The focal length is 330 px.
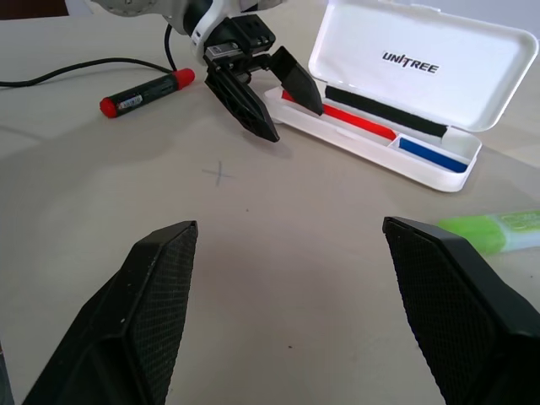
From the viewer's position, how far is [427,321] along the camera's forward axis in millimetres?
76

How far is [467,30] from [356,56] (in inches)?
4.24

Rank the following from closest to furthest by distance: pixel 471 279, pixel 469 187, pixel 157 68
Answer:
pixel 471 279 → pixel 469 187 → pixel 157 68

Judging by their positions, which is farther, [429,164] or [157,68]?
[157,68]

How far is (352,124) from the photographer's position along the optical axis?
348mm

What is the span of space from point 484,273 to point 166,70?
45.3 centimetres

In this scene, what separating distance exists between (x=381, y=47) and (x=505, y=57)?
4.49 inches

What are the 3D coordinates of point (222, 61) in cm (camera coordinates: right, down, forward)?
(-3.7, -12.1, 28.5)

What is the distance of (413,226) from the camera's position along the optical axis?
0.087m

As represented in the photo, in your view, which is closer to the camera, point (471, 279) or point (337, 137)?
point (471, 279)

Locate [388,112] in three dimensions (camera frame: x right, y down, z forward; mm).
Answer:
(133, -97, 359)

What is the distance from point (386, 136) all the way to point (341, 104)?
0.248ft

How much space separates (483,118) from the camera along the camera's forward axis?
0.319m

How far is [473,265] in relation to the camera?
6.7cm

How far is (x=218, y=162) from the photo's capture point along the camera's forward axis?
1.009 ft

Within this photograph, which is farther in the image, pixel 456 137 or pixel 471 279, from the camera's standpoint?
pixel 456 137

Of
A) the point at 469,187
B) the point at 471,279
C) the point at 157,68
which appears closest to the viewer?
the point at 471,279

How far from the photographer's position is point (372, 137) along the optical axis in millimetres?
335

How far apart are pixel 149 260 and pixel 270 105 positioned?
29.7cm

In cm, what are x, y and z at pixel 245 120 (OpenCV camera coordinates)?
(-1.8, -7.5, 30.3)

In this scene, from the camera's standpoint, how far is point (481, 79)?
1.014 feet

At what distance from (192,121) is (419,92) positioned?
0.791 feet

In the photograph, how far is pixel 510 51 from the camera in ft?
0.955
